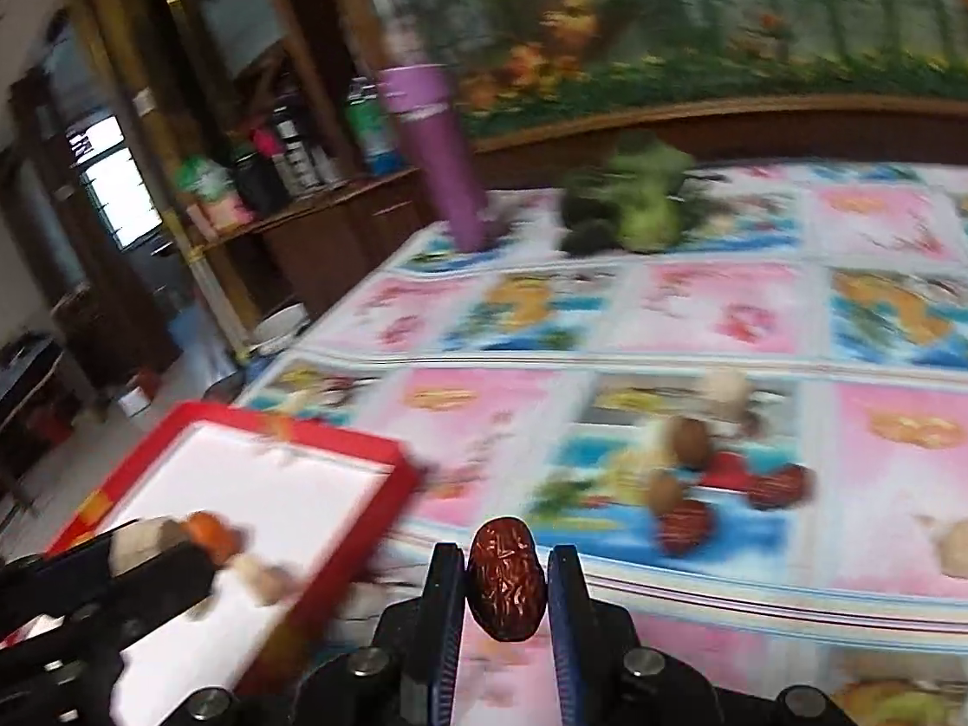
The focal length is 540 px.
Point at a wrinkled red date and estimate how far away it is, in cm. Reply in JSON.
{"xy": [505, 587], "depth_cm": 11.4}
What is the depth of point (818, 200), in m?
0.40
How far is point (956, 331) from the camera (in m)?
0.23
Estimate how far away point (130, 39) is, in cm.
122.9
